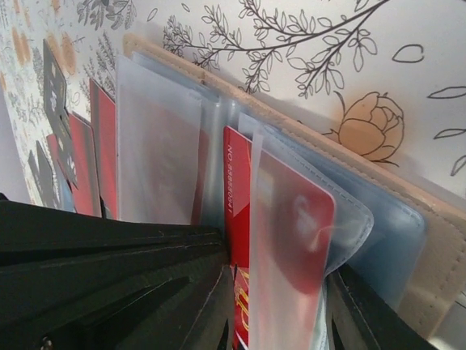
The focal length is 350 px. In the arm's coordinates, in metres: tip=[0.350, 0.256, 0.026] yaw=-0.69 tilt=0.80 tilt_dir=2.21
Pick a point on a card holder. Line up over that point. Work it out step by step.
Card holder: at (453, 252)
Spot straight below the gripper: (306, 269)
Gap right in the picture ≈ 0.036 m
Gap up in the picture ≈ 0.017 m
Picture right, in the arm's axes = (cos(yaw), sin(yaw)) = (cos(-0.69), sin(-0.69)) = (0.771, -0.637)
Picture up, in the arm's axes = (-sin(yaw), cos(yaw)) = (0.637, 0.771)
Move = gap right × picture right + gap up × picture up = 0.036 × (0.771, -0.637) + 0.017 × (0.637, 0.771) = (0.039, -0.010) m
Goal = tip + move = (0.350, 0.256) + (0.039, -0.010) = (0.389, 0.246) m
Distance to move = √(0.039² + (-0.010)²) = 0.040 m
Lined up to begin with (within 0.02 m)? 0.040 ≥ 0.02, so no
